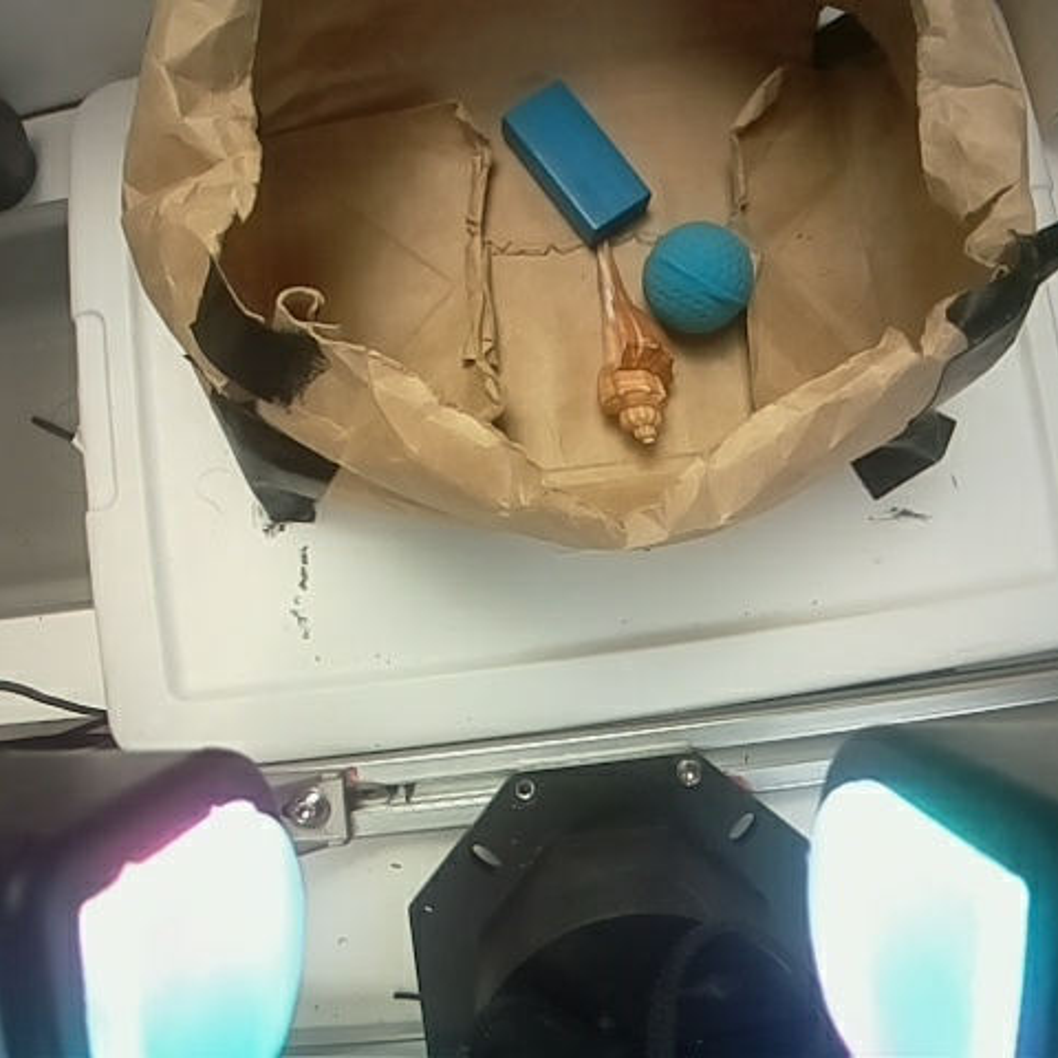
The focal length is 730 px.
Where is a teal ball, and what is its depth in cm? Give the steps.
Location: (699, 278)
Edges: (684, 334), (712, 223)
Size in the image = √((712 − 684)² + (334 − 223)²) = 114 px
True size ≈ 4.0 cm
Depth = focal length × true size ÷ size in the image = 730 × 4.0 ÷ 114 = 25.6 cm
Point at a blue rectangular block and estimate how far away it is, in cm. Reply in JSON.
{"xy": [576, 159], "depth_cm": 28.1}
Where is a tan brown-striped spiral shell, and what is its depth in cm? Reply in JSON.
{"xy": [631, 375], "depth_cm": 26.3}
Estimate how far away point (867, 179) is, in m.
0.28
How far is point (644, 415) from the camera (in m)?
0.26
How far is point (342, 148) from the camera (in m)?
0.29
